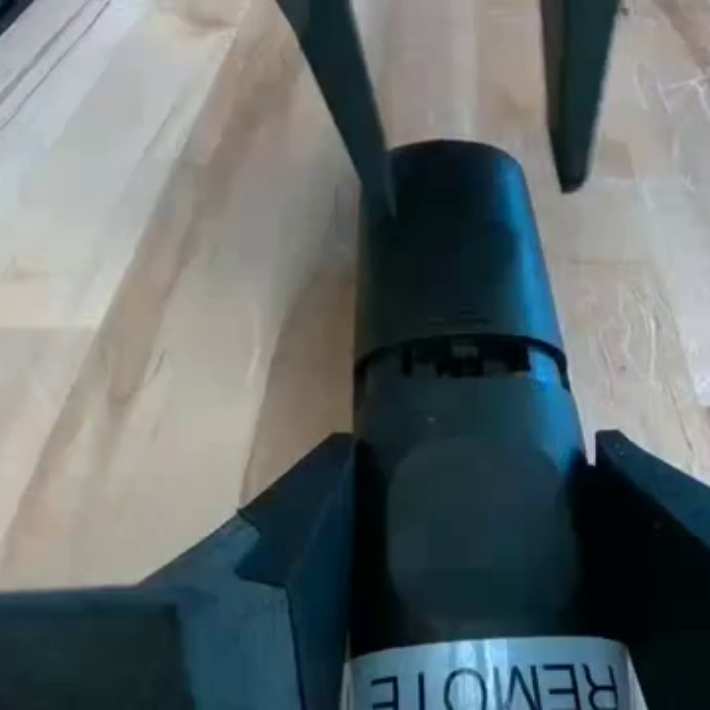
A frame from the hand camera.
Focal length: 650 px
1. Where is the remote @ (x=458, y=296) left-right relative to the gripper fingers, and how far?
5mm to the left.
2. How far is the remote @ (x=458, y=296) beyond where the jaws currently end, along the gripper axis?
17mm.
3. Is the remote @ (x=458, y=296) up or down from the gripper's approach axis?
Up.
